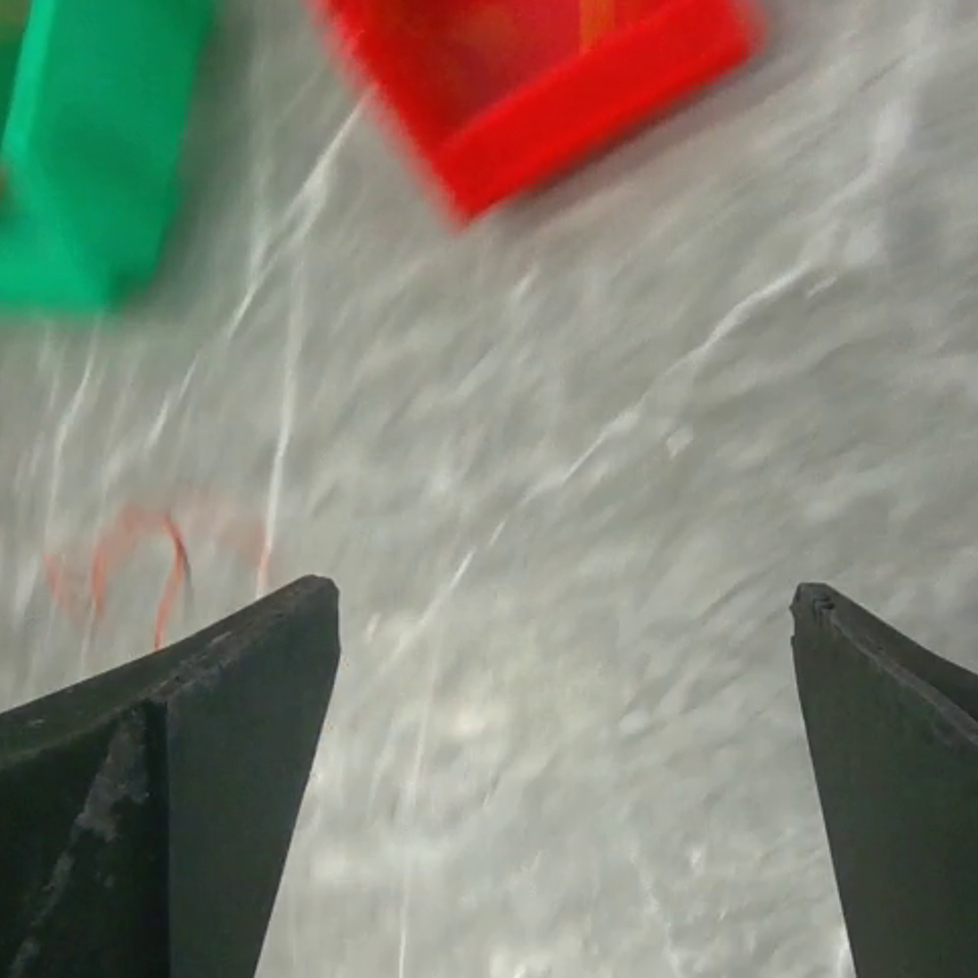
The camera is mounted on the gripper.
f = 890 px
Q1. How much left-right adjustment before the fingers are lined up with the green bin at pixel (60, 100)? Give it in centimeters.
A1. left: 18.6 cm

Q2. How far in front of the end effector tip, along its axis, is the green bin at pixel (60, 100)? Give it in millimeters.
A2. 224 mm

